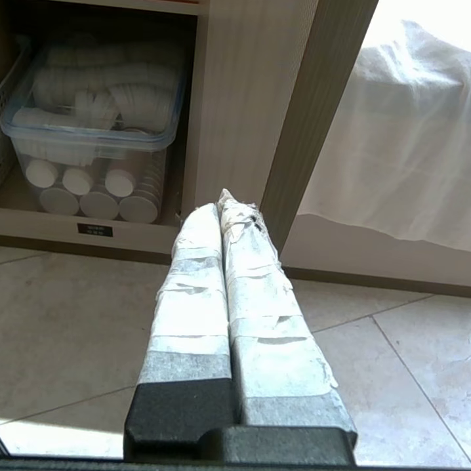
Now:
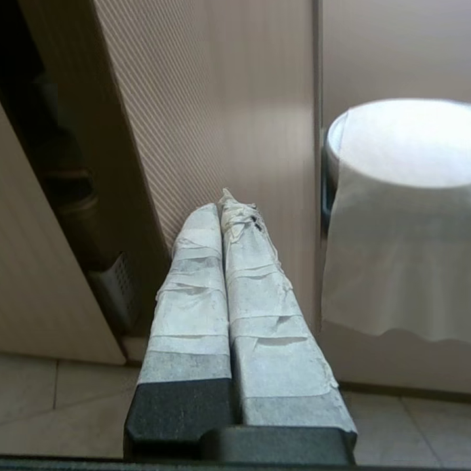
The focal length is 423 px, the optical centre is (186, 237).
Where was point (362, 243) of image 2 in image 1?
[250, 104]
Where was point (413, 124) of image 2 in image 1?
out of view
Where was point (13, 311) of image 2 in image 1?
out of view
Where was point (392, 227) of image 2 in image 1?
[281, 88]
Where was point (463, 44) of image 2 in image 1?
out of view
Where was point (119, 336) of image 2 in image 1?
out of view
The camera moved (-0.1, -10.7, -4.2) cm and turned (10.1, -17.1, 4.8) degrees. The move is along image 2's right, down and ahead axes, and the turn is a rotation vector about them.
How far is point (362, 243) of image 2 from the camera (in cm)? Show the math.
Match in image 1: (250, 104)
Lens distortion: small
Corrected for the turn = (250, 104) rotated by (-10.1, 17.1, -4.8) degrees = (375, 164)
Parallax in y = 164 − 243 = -79 px
Pixels from centre = 164 − 237 = -73 px
Depth = (focal length × move down − pixels from centre × move ahead) ÷ parallax = (423 × (-10.7) − (-73) × (-4.2)) ÷ (-79) = (-4526.1 − 306.6) ÷ (-79) = -4832.7 ÷ (-79) = 61.2 cm
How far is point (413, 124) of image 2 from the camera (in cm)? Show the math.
Match in image 1: out of view, so can't triangulate
Depth by eye ≈ 64.1 cm
